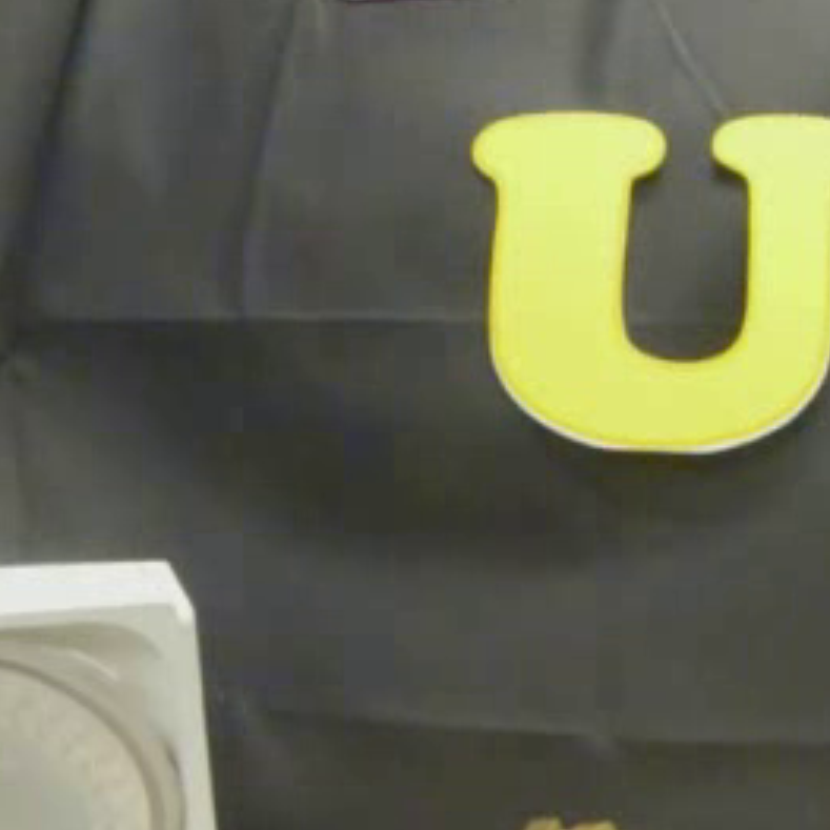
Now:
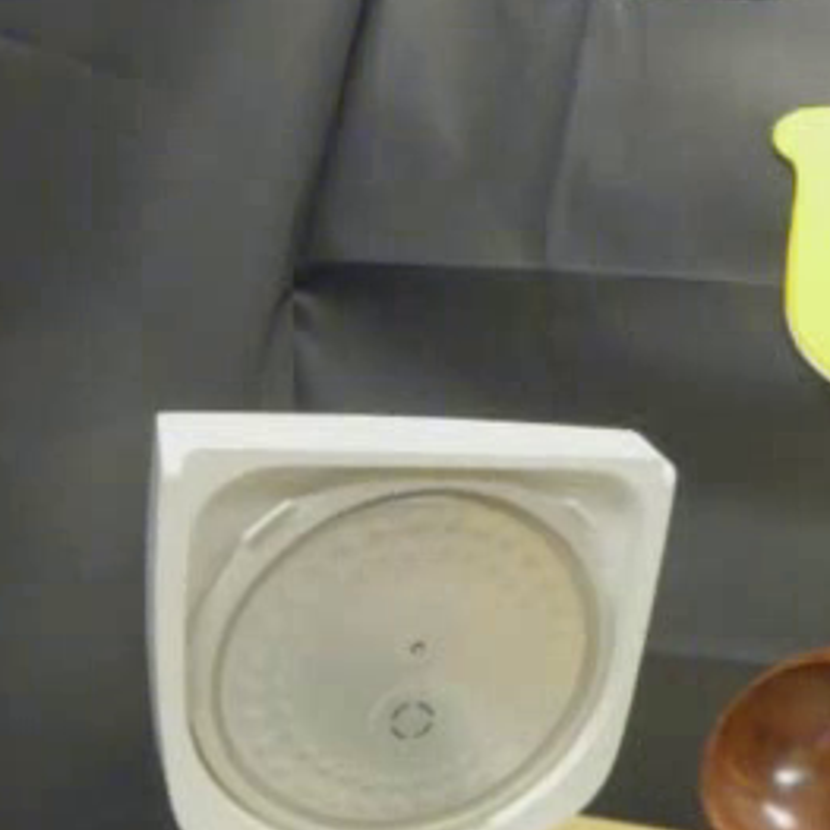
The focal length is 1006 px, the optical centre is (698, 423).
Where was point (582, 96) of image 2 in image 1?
[280, 122]
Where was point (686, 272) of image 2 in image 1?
[388, 312]
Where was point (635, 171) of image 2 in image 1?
[338, 201]
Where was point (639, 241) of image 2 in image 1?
[341, 279]
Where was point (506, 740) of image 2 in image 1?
out of view
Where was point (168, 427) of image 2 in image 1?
out of view
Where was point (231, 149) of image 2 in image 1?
out of view
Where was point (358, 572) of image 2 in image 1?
out of view
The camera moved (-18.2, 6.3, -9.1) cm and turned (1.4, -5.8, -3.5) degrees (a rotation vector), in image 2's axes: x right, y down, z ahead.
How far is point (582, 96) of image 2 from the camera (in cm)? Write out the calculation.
In image 1: (280, 122)
Lens distortion: too large to triangulate
Depth by eye ≈ 106.9 cm
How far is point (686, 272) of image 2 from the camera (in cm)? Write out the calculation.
In image 1: (388, 312)
Lens distortion: too large to triangulate
Depth by eye ≈ 103.2 cm
